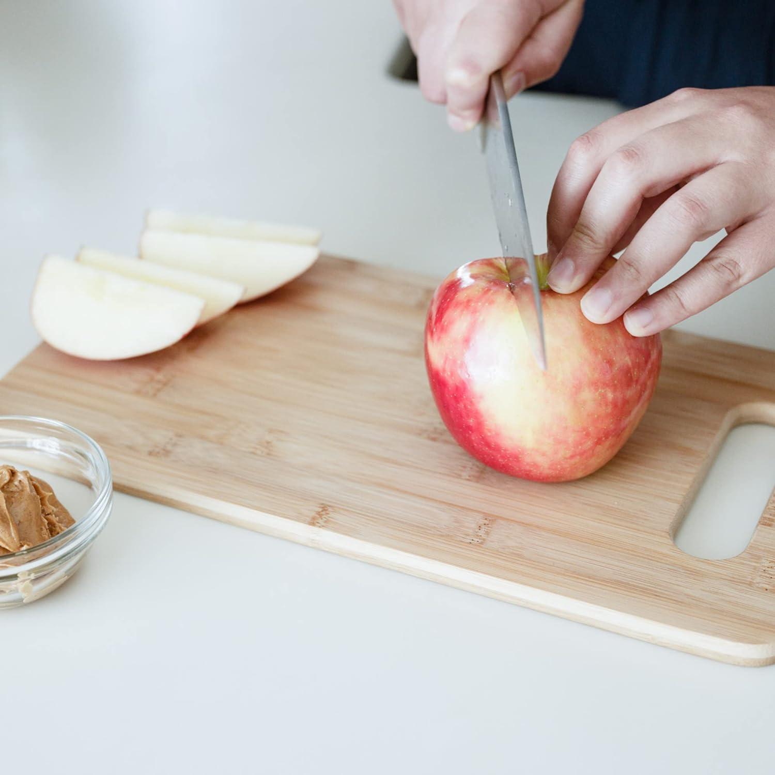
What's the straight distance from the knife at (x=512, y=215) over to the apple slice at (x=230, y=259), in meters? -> 0.194m
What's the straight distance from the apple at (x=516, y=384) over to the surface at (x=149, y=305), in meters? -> 0.172m
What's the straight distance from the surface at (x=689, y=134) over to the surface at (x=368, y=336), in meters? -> 0.168m
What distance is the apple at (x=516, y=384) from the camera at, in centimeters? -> 51.1cm
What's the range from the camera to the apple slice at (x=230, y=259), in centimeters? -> 65.5cm
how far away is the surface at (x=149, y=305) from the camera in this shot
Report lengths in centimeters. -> 60.9cm
